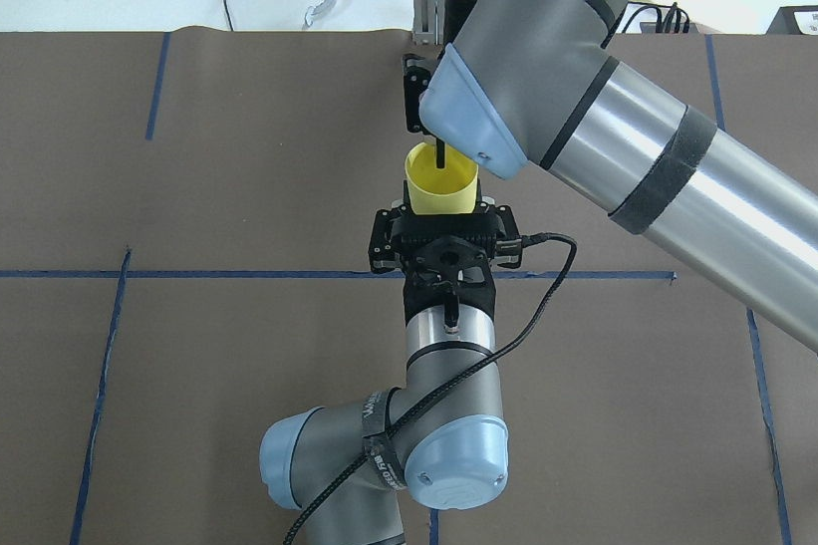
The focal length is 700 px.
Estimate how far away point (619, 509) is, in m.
0.79
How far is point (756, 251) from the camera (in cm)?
39.9
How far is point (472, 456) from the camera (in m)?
0.49
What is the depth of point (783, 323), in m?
0.43
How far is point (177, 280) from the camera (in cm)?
89.1
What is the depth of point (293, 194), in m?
0.94
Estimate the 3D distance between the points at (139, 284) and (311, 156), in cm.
28.5
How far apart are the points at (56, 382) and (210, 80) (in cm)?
47.6
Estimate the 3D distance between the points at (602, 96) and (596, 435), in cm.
50.3
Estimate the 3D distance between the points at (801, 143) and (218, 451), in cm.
87.8
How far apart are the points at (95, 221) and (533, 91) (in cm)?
74.8
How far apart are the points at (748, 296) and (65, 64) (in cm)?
103.4
